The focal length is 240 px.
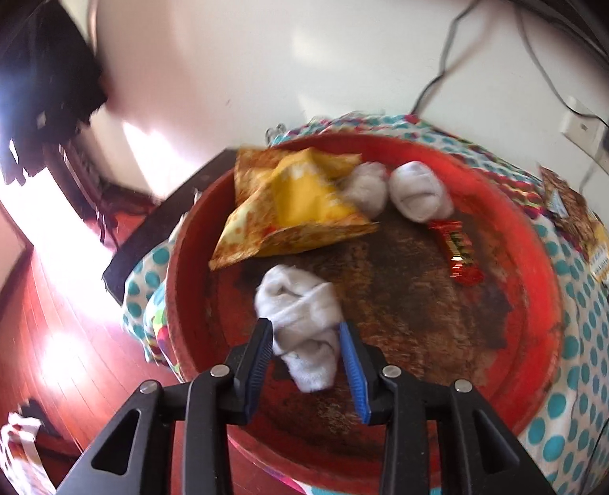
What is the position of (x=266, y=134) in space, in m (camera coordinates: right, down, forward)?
(-0.096, -0.285, 0.562)

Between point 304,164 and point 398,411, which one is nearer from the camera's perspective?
point 398,411

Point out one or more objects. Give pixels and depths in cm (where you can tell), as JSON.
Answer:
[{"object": "yellow snack bag", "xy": [298, 200], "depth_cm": 16.1}, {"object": "red candy wrapper", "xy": [456, 250], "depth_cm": 17.3}, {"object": "red tray", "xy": [524, 240]}, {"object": "rolled white sock", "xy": [300, 323], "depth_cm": 12.5}]

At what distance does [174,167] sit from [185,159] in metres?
0.121

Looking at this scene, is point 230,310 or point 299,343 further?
point 230,310

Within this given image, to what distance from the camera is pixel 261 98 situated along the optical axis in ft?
1.605

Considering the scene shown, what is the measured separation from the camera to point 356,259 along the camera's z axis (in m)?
0.193

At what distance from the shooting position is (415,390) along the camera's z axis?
0.202ft

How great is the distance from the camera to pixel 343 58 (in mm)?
348

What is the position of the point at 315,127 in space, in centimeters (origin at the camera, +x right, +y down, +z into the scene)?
(2.1, -23.5, 43.5)

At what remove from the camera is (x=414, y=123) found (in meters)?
0.364

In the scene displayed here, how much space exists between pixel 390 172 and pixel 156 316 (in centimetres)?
28.7

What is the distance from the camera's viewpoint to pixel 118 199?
4.166 ft

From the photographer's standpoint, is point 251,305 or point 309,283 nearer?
point 309,283

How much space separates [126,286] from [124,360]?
2.361 ft

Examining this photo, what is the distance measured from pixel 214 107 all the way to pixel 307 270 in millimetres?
605

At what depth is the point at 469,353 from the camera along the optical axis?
0.134 metres

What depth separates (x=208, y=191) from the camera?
0.200m
